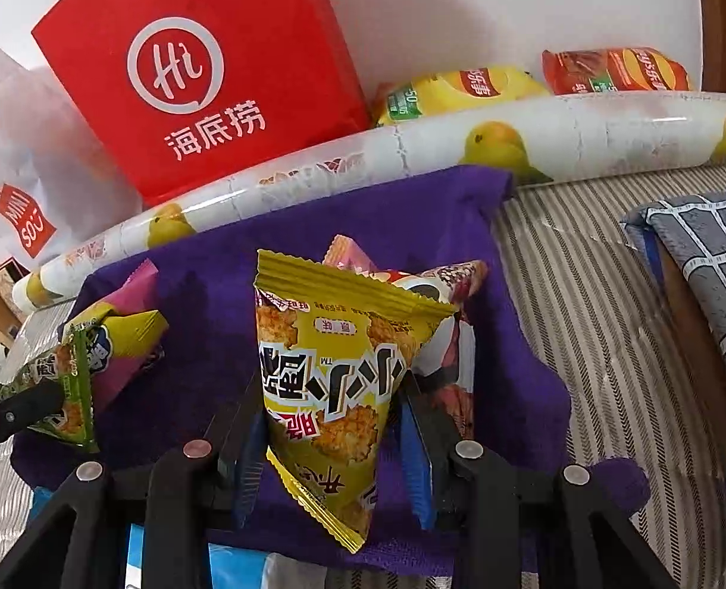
Distance, the spot at [497, 449] to the spot at [91, 293] (cm)?
33.6
Work out how far the spot at [91, 293] is from the camera's viewpoint. In cm, please.
26.7
What's the 3D distance the spot at [484, 267] to the spot at [40, 275] (cm)?
45.2
What depth does the camera see the spot at [302, 413] at (cm)?
9.0
Tell me which of the spot at [40, 275] and the spot at [153, 81] sits nearer to the lens.
spot at [153, 81]
I want to know how far the spot at [522, 303] is from the camera. In cm, please.
19.1
What is the true 3D distance from the spot at [153, 81] to the spot at [302, 413] (cm)?
27.4
